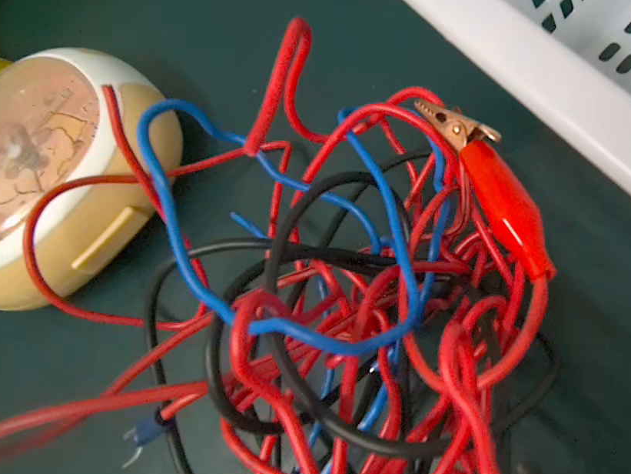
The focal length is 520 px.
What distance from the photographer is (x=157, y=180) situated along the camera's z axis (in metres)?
0.217

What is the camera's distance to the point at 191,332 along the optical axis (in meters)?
0.230

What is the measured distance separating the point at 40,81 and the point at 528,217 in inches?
9.42

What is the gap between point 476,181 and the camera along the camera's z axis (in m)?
0.127

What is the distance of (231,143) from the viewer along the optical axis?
0.267 metres

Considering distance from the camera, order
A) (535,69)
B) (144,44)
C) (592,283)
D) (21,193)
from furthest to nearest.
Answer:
(144,44) > (21,193) > (592,283) > (535,69)

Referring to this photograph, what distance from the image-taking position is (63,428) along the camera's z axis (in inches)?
9.88

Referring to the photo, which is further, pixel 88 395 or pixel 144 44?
pixel 144 44

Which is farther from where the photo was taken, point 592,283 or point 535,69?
point 592,283

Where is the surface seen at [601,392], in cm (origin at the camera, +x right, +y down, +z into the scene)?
(9.2, 4.9, 15.5)

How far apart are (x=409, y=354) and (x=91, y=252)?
0.514 ft

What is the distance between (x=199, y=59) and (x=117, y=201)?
3.43 inches

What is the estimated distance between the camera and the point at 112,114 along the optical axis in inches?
9.75

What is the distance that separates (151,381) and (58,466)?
0.043m

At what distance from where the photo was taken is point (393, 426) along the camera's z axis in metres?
0.141

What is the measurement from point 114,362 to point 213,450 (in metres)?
0.060

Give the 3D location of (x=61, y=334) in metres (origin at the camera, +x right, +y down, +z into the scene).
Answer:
(-0.098, 0.037, 0.274)

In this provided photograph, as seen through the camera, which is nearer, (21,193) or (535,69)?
(535,69)

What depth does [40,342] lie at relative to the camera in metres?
0.277

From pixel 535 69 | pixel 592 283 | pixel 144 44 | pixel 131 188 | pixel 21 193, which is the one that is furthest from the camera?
pixel 144 44

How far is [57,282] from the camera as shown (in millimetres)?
255

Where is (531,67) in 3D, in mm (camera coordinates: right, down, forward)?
(41, -31, 93)

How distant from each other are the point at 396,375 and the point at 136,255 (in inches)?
6.31
